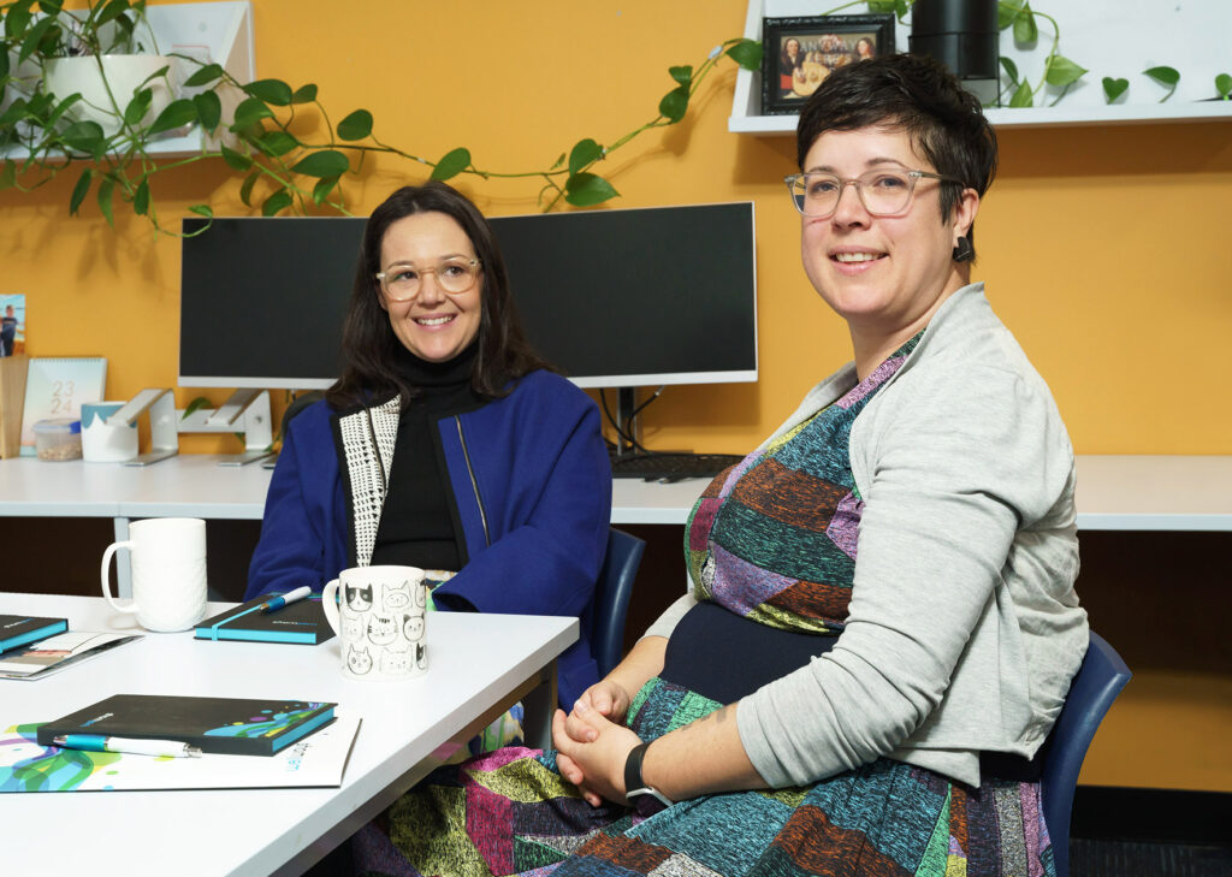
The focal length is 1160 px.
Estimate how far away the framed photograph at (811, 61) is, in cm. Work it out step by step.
Edges: (762, 50), (895, 50)
Actual span ≈ 27.4 cm
Span in pixels = 895 − 762 = 133 px
Depth = focal length × actual span ÷ span in pixels = 1160 × 27.4 ÷ 133 = 239.0 cm
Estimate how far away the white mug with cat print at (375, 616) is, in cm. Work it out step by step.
Edges: (375, 566), (375, 679)
Actual span ≈ 10.3 cm
Span in pixels = 679 − 566 = 113 px
Depth = focal length × actual span ÷ span in pixels = 1160 × 10.3 ÷ 113 = 105.7 cm
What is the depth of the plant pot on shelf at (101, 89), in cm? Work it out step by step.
Edges: (48, 90), (173, 87)
Actual span ≈ 28.7 cm
Span in pixels = √((173 − 48)² + (90 − 87)²) = 125 px
Depth = focal length × actual span ÷ span in pixels = 1160 × 28.7 ÷ 125 = 266.3 cm
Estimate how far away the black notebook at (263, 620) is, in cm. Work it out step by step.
Edges: (194, 628), (327, 620)
Actual span ≈ 14.0 cm
Span in pixels = √((327 − 194)² + (628 − 620)²) = 133 px
Depth = focal length × actual span ÷ span in pixels = 1160 × 14.0 ÷ 133 = 122.1 cm
